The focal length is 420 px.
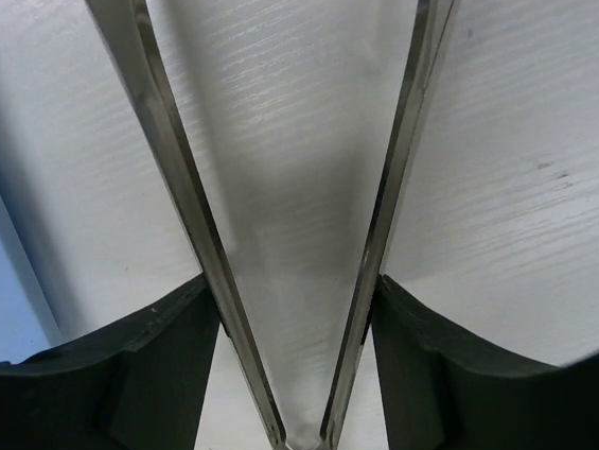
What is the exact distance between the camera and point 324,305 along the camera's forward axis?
0.507ft

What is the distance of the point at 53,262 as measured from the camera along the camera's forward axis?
14.8cm

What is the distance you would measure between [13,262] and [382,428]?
16.9 centimetres

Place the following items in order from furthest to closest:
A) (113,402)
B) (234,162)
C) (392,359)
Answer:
(234,162) > (392,359) > (113,402)

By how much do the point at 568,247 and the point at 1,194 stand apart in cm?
18.9

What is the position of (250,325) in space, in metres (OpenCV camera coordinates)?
(-0.019, 0.039, 0.161)

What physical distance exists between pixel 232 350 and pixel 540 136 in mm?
134

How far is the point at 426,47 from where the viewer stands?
0.354 feet

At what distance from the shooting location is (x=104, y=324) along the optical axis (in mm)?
163

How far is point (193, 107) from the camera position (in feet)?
0.388

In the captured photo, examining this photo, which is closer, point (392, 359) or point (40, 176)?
point (392, 359)

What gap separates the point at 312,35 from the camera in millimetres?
107

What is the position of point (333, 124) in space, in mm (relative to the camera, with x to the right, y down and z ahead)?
(10, -29, 119)

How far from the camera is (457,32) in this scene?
106mm

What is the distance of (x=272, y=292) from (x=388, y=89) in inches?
3.17

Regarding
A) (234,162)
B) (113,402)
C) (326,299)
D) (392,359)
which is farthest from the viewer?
(326,299)

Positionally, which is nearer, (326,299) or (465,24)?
(465,24)

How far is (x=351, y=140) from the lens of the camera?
122 mm

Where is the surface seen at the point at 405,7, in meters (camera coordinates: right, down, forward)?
(0.027, -0.054, 0.103)

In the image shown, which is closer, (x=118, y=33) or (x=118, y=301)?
(x=118, y=33)

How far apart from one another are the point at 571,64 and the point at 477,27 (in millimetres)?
29

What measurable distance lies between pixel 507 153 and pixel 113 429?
0.398 feet

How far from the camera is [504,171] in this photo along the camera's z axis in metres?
0.125
